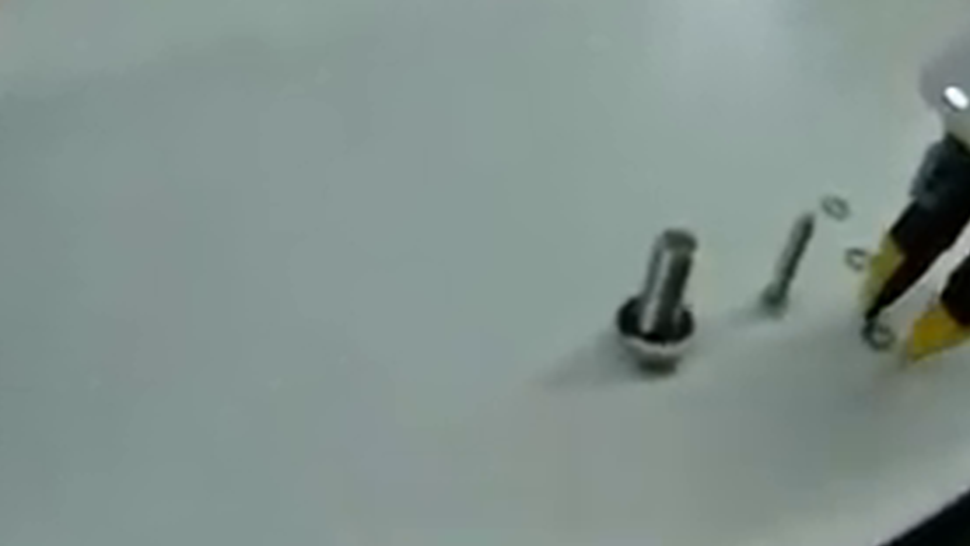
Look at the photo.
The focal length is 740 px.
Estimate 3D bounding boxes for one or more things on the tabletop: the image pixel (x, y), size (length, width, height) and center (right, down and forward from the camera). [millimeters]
- small metal bolt: [660, 306], [17, 16, 66], [76, 16, 321] mm

